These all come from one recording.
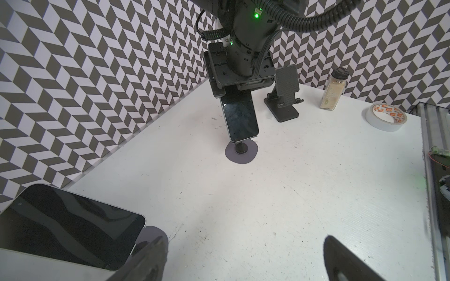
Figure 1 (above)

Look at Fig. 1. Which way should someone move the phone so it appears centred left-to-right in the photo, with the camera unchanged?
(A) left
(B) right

B

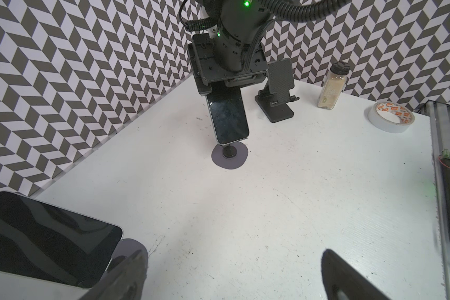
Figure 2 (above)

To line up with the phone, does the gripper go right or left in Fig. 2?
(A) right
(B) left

B

